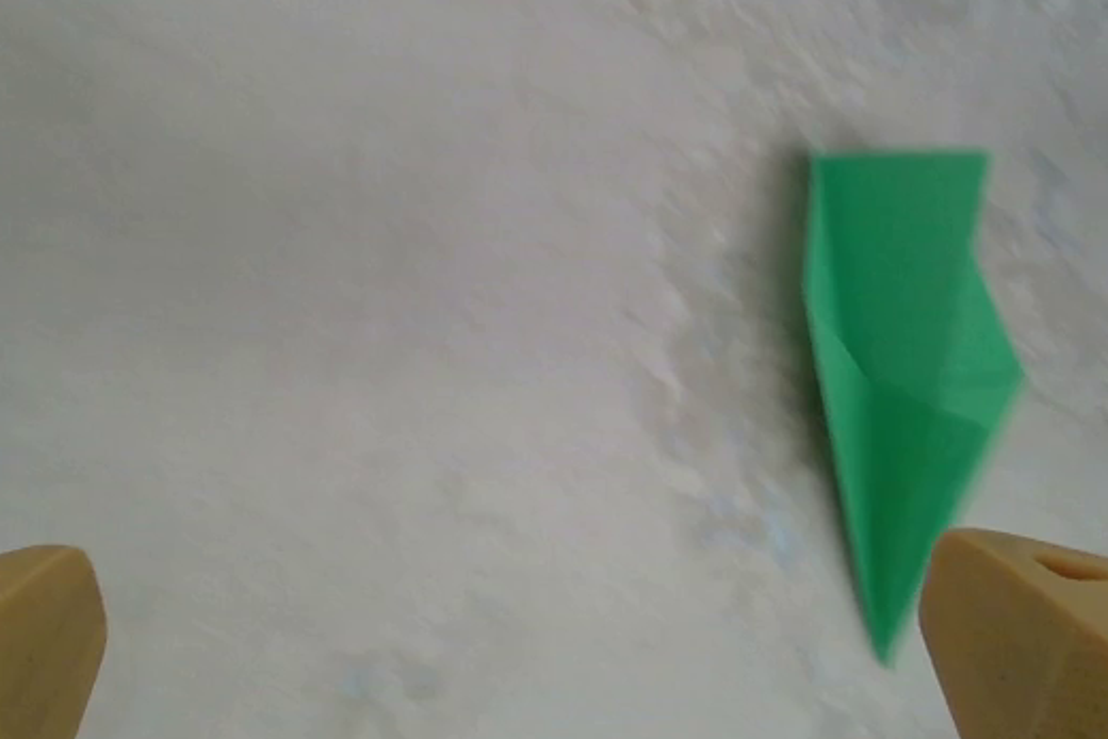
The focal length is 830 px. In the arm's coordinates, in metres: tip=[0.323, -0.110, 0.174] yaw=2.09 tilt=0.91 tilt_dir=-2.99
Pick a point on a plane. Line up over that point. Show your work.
Plane: pixel (900, 384)
Where the gripper would land: (262, 587)
Error right in the image ≈ 0.225 m
Error up in the image ≈ 0.074 m
Image right, in the arm's axes = (cos(yaw), sin(yaw)) = (cos(2.09), sin(2.09)) = (-0.496, 0.868)
Image up, in the arm's axes = (-sin(yaw), cos(yaw)) = (-0.868, -0.496)
Move = error right × image right + error up × image up = 0.225 × (-0.496, 0.868) + 0.074 × (-0.868, -0.496) = (-0.176, 0.159) m
Goal = tip + move = (0.323, -0.110) + (-0.176, 0.159) = (0.147, 0.049) m
Distance to move = √((-0.176)² + 0.159²) = 0.237 m
Lined up before the move (within 0.02 m)? 0.237 ≥ 0.02, so no
